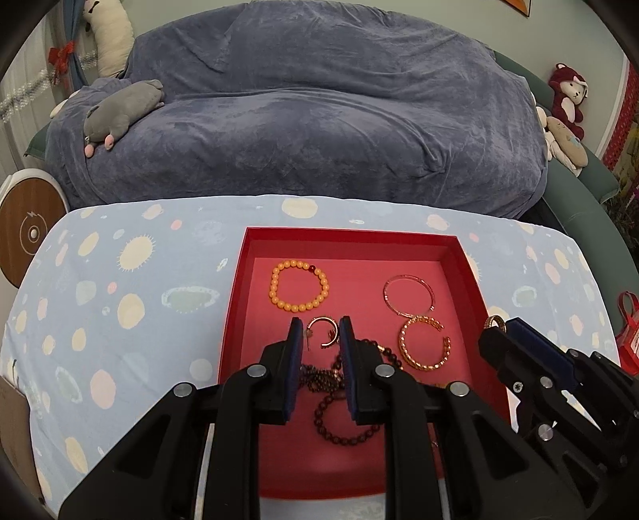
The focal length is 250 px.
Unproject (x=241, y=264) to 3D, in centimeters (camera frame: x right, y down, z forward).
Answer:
(-7.4, 0.4, 22.4)

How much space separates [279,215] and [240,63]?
976 mm

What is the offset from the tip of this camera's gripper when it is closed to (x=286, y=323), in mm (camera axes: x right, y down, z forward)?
(-32, 27, 103)

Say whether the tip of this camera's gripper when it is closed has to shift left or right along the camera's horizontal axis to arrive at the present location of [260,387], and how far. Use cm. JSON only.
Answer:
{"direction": "left", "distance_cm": 2.0}

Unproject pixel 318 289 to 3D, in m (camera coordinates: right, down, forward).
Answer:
(-0.001, 0.031, 0.259)

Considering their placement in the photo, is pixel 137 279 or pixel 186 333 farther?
pixel 137 279

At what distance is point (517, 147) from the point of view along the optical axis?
0.717 metres

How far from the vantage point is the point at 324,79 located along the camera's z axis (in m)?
0.820

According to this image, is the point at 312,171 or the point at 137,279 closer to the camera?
the point at 137,279

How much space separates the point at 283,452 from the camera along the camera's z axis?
15.8 cm

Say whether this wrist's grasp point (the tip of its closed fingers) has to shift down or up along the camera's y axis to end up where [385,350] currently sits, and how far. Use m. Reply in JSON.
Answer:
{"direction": "down", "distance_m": 0.051}

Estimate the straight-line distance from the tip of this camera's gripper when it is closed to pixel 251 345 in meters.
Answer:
0.118

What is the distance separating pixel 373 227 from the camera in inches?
12.85

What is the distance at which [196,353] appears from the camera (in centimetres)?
20.7

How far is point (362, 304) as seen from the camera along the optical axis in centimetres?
25.2

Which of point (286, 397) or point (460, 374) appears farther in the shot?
point (460, 374)

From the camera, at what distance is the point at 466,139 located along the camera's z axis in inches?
27.34

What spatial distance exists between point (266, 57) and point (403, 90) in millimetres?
602

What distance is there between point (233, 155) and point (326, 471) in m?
0.755

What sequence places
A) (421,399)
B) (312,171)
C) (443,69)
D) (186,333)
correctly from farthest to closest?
(443,69) → (312,171) → (186,333) → (421,399)

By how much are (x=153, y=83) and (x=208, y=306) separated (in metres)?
1.198

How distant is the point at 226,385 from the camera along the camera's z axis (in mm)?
70

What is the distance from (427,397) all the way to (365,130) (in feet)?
2.453

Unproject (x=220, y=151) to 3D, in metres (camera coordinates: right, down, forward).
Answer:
(-0.301, -0.328, 0.650)

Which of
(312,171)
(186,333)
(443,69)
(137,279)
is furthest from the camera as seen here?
(443,69)

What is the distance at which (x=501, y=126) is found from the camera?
73.3 centimetres

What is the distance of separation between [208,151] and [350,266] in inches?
24.65
